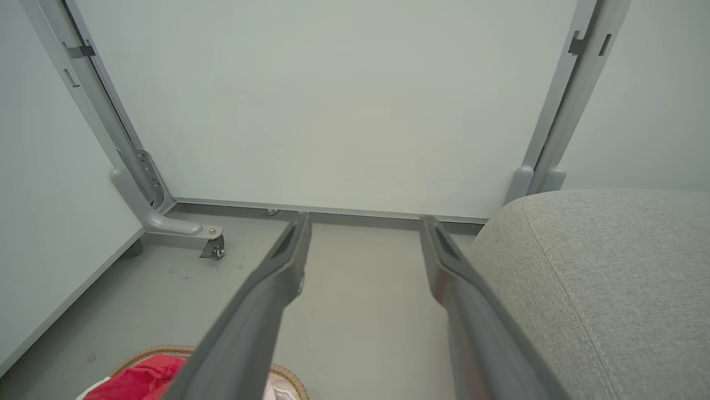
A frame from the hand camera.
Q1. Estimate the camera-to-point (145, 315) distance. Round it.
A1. 59 centimetres

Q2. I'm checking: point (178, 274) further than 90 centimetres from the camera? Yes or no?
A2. no

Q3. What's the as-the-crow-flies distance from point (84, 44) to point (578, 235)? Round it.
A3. 94 centimetres

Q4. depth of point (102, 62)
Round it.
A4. 58 centimetres

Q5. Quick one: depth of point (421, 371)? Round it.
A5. 49 centimetres

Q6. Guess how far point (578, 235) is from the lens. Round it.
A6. 28 centimetres

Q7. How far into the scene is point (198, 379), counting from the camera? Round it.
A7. 5 centimetres

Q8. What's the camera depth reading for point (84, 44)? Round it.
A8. 55 centimetres

